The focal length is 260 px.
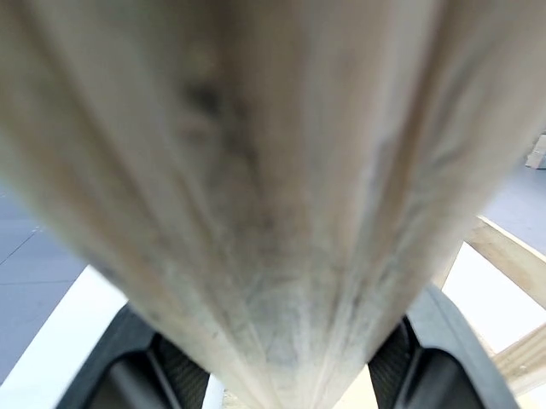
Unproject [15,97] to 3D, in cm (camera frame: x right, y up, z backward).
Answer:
(-4.1, 1.9, -3.9)

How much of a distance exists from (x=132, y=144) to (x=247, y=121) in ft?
0.064

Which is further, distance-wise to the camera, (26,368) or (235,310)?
(26,368)

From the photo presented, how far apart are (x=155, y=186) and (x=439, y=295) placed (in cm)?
6.8

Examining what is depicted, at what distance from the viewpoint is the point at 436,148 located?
4.5 cm

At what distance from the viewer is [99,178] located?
0.045 meters

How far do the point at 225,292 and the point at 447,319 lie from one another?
0.049 m

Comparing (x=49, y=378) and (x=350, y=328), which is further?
(x=49, y=378)

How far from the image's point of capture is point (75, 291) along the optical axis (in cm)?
28.2

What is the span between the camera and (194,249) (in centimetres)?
5.1

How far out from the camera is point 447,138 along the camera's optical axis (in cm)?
4.5

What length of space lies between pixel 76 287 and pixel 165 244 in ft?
1.059

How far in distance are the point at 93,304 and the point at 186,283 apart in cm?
29.1

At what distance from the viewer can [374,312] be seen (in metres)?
0.060

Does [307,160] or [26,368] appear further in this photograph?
[26,368]

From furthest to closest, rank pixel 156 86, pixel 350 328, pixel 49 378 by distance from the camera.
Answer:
1. pixel 49 378
2. pixel 350 328
3. pixel 156 86

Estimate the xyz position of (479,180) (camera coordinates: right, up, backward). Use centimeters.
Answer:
(3.7, 0.7, -4.8)

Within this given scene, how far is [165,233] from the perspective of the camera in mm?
50

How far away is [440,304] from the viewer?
0.061 m

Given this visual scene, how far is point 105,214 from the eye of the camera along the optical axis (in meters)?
0.047

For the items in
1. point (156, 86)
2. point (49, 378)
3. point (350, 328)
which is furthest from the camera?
point (49, 378)

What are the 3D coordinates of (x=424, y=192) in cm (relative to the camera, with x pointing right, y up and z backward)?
(2.6, 0.5, -4.8)
